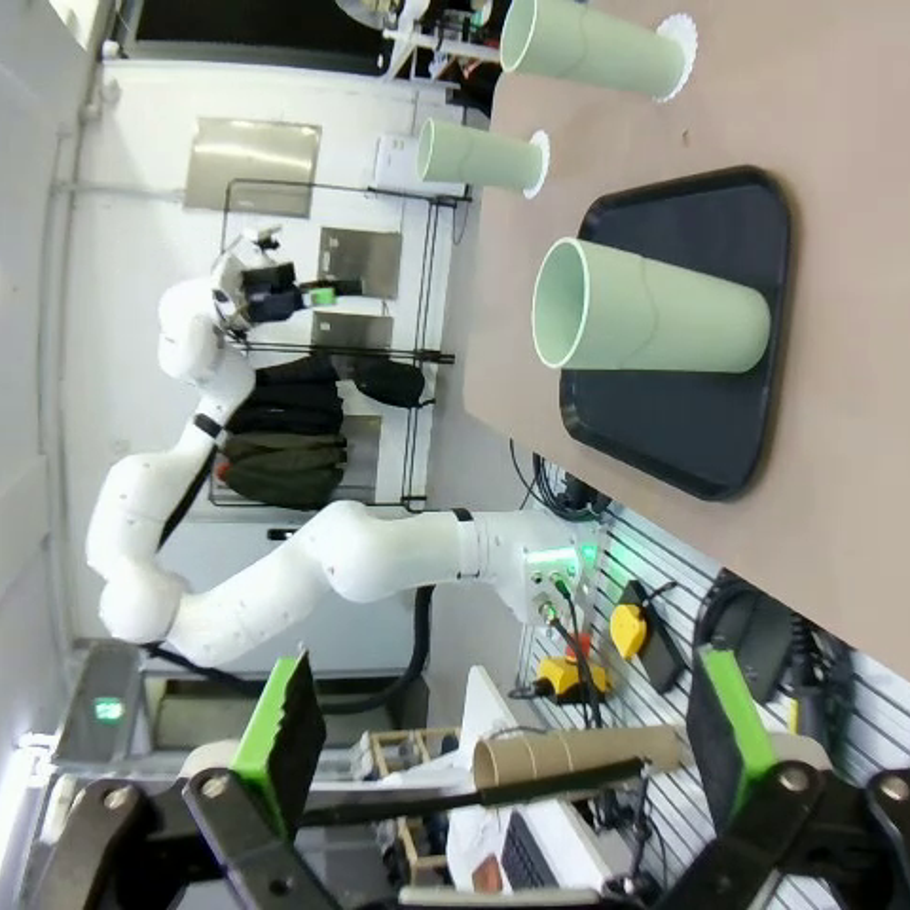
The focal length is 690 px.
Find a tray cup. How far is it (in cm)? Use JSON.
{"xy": [645, 313], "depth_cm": 42.4}
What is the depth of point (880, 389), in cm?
37.4
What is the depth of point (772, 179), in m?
0.443
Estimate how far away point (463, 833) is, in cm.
135.2
